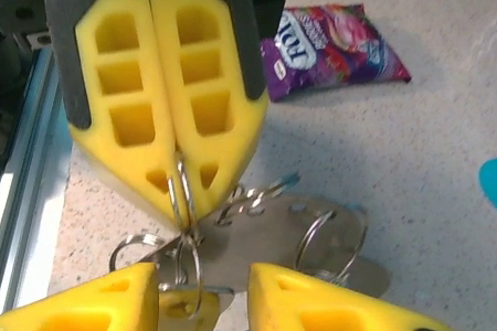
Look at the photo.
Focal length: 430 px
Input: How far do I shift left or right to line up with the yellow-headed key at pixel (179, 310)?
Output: left 6 mm
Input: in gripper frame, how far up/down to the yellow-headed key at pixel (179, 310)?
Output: down 21 mm
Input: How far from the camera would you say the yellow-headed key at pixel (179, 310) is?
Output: 113 mm
